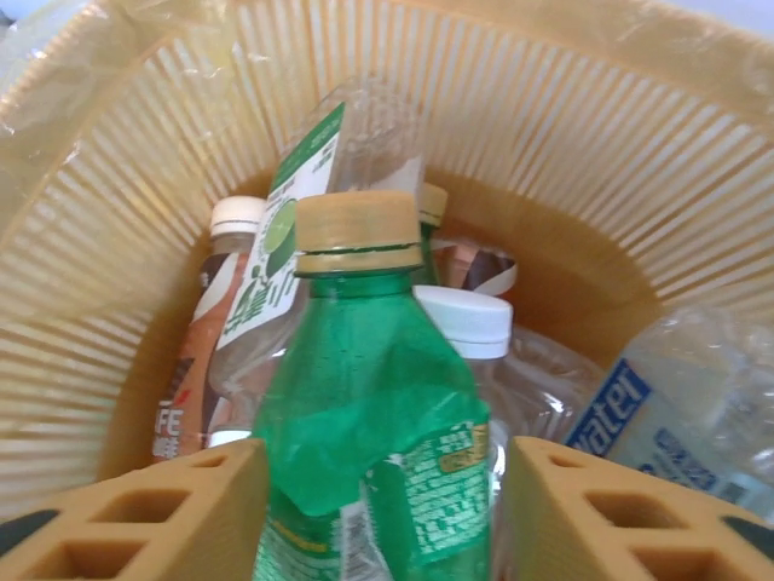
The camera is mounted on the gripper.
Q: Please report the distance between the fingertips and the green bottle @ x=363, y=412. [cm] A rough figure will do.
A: My estimate: 1 centimeter.
